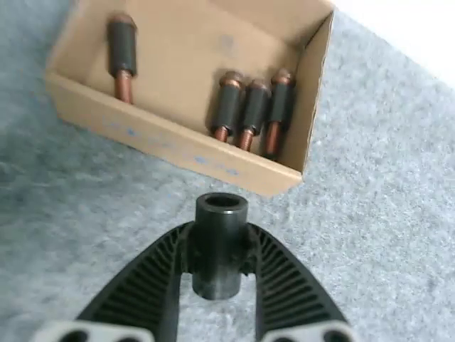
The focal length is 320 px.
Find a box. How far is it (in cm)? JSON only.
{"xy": [190, 40], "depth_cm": 25.6}
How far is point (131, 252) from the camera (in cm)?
19.9
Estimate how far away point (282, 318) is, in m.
0.08
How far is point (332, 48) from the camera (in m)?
0.31
